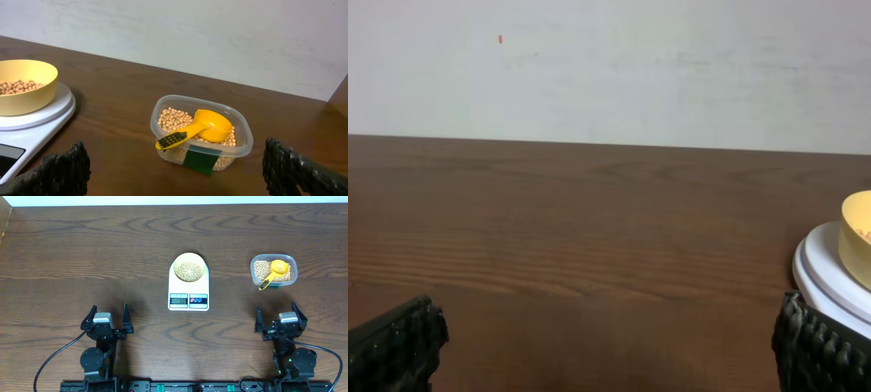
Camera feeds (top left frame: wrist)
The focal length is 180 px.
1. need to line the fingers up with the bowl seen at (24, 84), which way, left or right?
Left.
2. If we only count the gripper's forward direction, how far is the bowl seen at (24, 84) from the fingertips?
21.8 cm.
